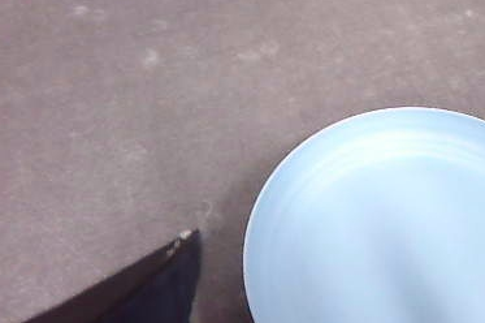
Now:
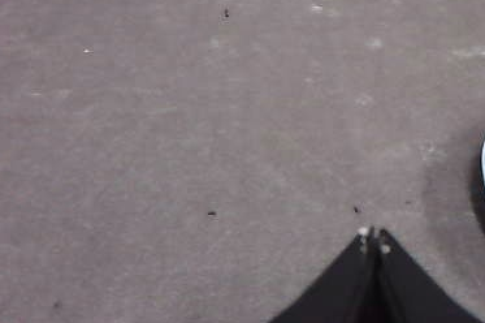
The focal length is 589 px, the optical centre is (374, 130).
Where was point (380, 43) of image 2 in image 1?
[156, 56]
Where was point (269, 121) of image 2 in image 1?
[29, 211]
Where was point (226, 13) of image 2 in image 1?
out of view
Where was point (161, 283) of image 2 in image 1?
out of view
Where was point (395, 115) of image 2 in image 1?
[172, 168]
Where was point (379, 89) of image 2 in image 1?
[154, 132]
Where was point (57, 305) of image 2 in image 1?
out of view
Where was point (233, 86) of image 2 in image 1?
out of view
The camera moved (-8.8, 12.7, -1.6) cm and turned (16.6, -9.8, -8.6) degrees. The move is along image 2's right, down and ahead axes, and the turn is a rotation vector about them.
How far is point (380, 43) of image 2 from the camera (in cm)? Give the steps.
Match in image 1: (156, 56)
Lens distortion: small
Without the rotation = (156, 56) rotated by (-16.6, 9.8, 8.6) degrees = (265, 204)
Disparity in y = 204 - 43 = 161 px
Pixels from centre = 204 - 130 = 74 px
Depth = (focal length * move down - pixels from centre * move ahead) / disparity = (589 * 12.7 - 74 * (-1.6)) / 161 = (7480.3 - (-118.4)) / 161 = 7598.7 / 161 = 47.2 cm
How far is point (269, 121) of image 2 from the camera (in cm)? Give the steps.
Match in image 1: (29, 211)
Lens distortion: small
Without the rotation = (29, 211) rotated by (-16.6, 9.8, 8.6) degrees = (114, 335)
Disparity in y = 335 - 121 = 214 px
Pixels from centre = 335 - 130 = 205 px
Depth = (focal length * move down - pixels from centre * move ahead) / disparity = (589 * 12.7 - 205 * (-1.6)) / 214 = (7480.3 - (-328)) / 214 = 7808.3 / 214 = 36.5 cm
